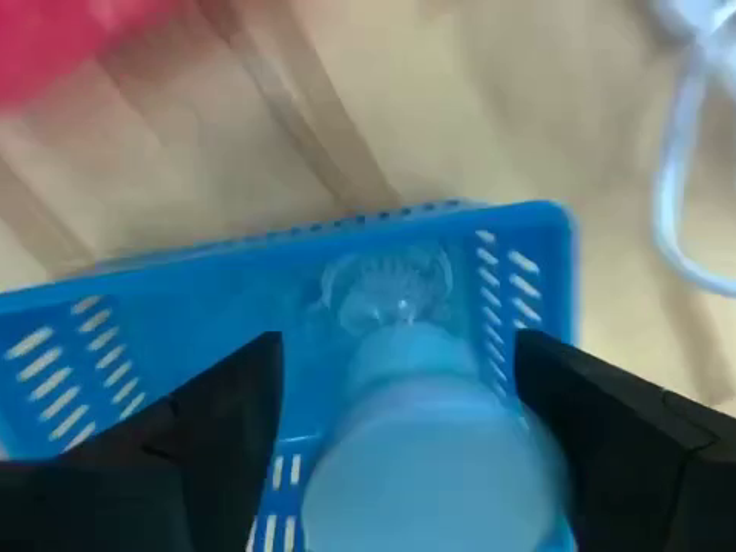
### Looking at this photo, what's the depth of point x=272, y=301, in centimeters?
I'd estimate 17.7 cm.

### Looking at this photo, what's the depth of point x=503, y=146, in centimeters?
I'd estimate 16.0 cm.

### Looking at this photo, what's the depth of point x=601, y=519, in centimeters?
I'd estimate 7.6 cm.

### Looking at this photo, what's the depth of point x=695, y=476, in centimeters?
I'd estimate 5.7 cm.

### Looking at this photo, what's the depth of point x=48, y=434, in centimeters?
I'd estimate 14.2 cm.

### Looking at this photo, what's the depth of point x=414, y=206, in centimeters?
I'd estimate 16.6 cm.

